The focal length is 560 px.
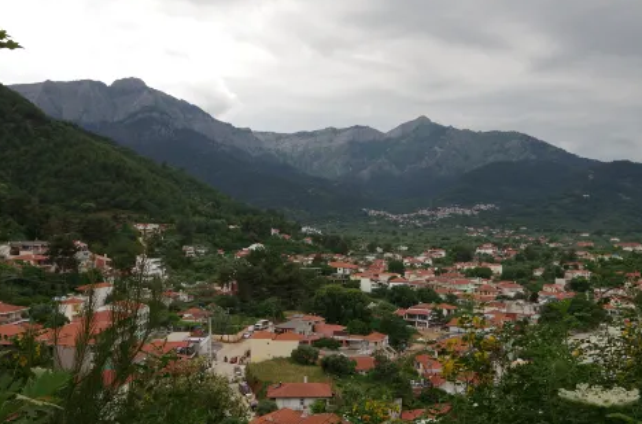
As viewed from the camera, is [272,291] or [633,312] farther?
[272,291]

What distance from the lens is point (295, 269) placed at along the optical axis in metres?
40.7

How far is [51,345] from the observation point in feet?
10.9

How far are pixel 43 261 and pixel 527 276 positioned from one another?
42.1 meters

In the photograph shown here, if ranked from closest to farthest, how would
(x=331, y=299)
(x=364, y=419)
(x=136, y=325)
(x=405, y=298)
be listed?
(x=136, y=325) < (x=364, y=419) < (x=331, y=299) < (x=405, y=298)

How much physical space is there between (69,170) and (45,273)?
111 ft

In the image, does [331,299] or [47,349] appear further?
[331,299]

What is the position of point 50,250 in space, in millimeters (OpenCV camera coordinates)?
(-16299, 2307, 33363)

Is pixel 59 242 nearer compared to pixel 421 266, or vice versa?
pixel 59 242

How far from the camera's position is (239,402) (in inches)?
544

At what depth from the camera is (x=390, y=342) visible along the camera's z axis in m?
30.4

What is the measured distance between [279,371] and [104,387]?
72.3 ft

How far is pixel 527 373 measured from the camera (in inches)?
130

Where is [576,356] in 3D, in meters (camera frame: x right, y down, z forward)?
(1.63, 0.92, 3.65)

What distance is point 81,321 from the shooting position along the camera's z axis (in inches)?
112

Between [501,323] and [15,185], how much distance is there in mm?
57302

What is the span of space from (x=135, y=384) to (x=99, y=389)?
295mm

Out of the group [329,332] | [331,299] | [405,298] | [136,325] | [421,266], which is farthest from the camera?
[421,266]

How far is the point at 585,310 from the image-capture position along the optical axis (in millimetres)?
4212

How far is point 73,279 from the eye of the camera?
101 feet

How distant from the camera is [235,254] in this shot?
176 ft

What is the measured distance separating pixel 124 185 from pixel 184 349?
42.4 metres

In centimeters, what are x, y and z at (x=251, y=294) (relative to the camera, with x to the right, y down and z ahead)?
(-480, 567, 3874)
